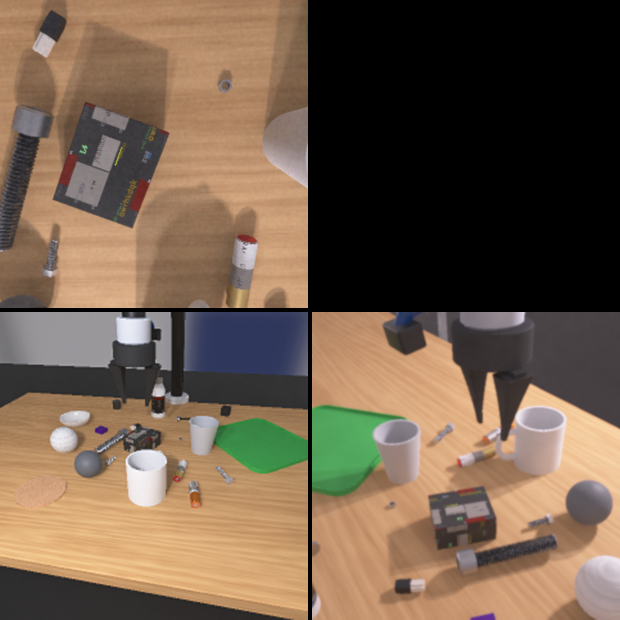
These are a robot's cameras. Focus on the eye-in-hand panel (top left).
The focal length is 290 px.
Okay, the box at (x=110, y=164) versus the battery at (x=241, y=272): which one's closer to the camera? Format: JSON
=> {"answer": "box"}
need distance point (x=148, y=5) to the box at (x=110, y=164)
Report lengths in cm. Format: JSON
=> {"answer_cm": 13.3}
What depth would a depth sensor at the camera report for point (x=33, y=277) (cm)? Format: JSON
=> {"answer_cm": 26.3}
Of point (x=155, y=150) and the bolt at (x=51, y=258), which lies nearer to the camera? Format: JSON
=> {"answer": "point (x=155, y=150)"}
